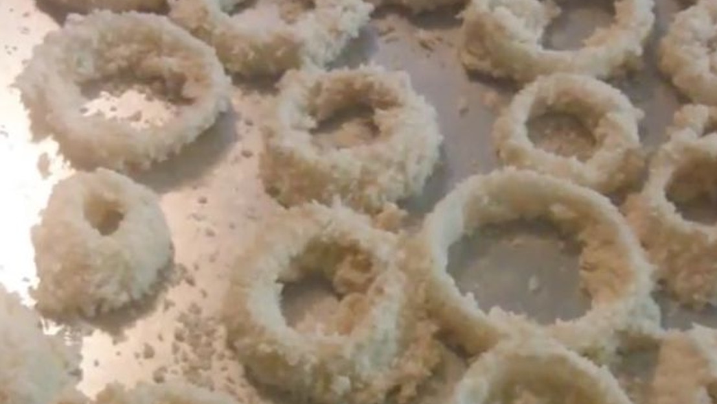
I want to know how far the panko-coated onion ring at (571, 215) is from the camera. Measure in inches.
Approximately 27.4 in
How far into the scene is the spot at pixel (423, 376), counting from the camera? Measure in inches.
Approximately 26.0 in
In this picture, how far from the camera is the spot at pixel (449, 113)? Measure in inches.
Approximately 29.0 in
Are the camera and the spot at pixel (619, 178) separated by more than 41 in? Reply YES or NO.
NO
